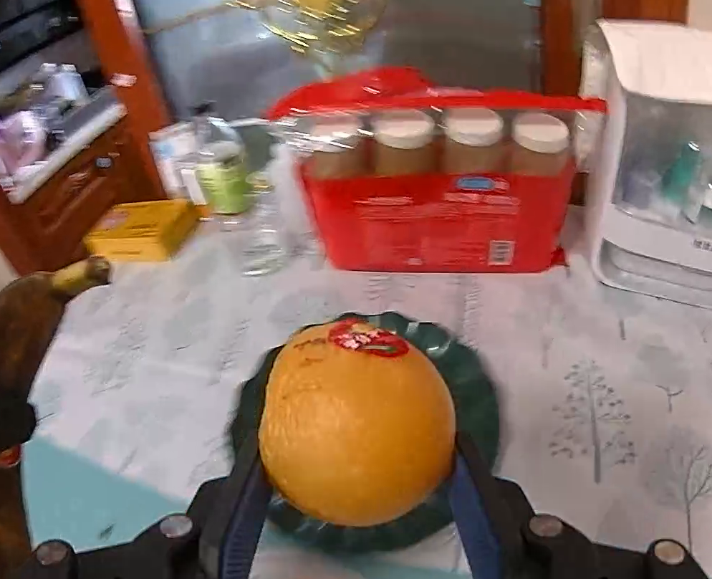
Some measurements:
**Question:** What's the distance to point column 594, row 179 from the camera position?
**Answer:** 17.3 inches

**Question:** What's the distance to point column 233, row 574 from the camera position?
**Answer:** 2.7 inches

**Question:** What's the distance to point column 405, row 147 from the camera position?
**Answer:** 15.7 inches

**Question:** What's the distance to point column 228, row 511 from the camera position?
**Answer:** 3.0 inches

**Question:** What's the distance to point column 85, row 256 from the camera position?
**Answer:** 56.1 inches

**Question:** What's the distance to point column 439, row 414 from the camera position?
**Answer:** 3.9 inches

